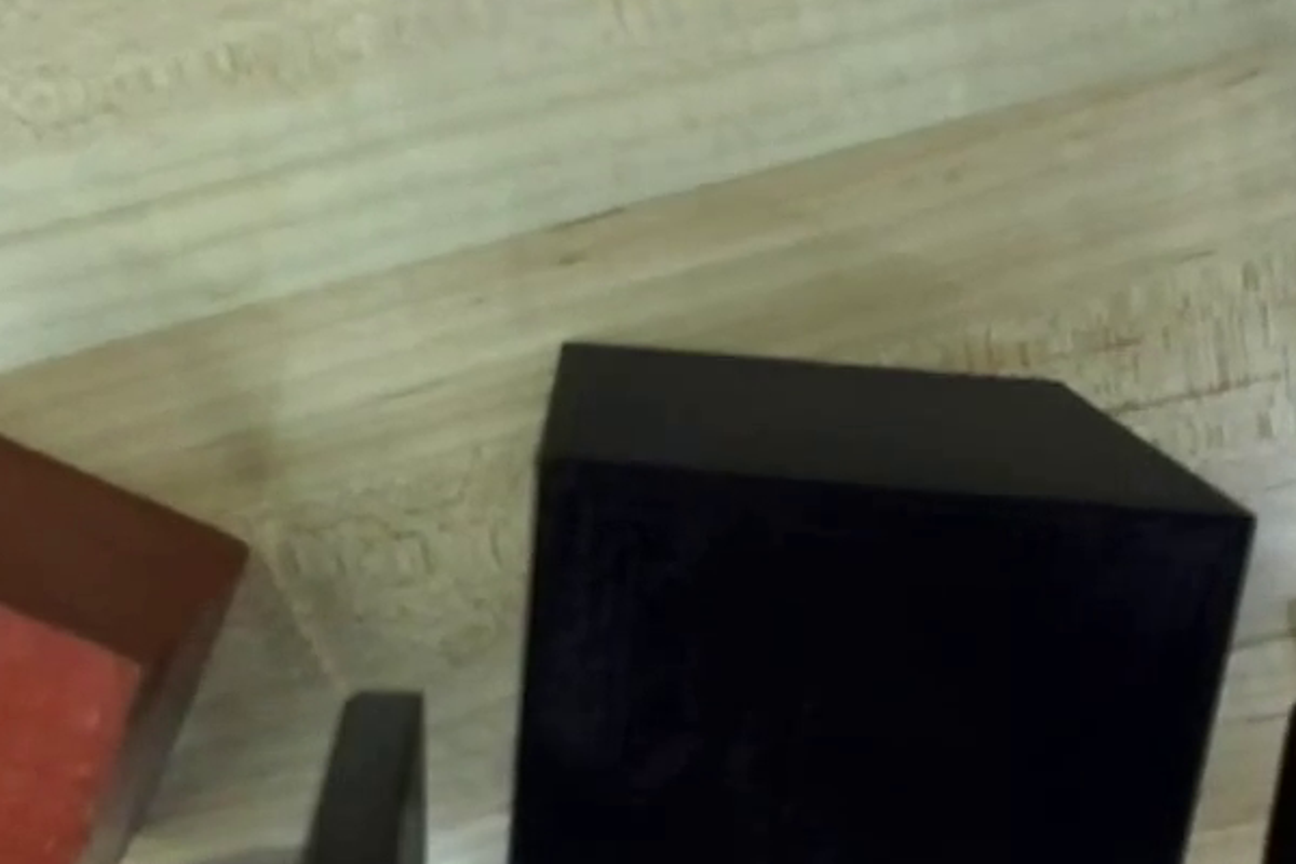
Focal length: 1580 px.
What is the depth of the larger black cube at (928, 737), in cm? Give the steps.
Real size ~ 6.5 cm
Edges: (524, 705), (1205, 759)
Size in the image = sqrt((1205 - 524)**2 + (759 - 705)**2) = 683 px
Depth = focal length * real size / size in the image = 1580 * 6.5 / 683 = 15.0 cm
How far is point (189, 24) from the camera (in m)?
0.202
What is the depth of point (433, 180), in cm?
20.6
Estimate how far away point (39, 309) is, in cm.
21.4
